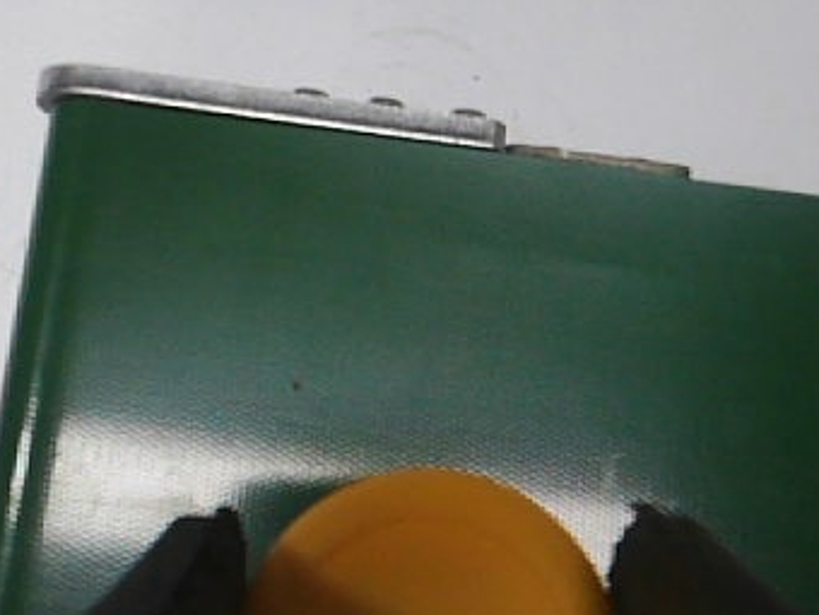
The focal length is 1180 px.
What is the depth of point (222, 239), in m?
0.200
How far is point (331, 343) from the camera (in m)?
0.198
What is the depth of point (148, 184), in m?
0.200
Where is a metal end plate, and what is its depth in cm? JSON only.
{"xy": [302, 107], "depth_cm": 20.3}
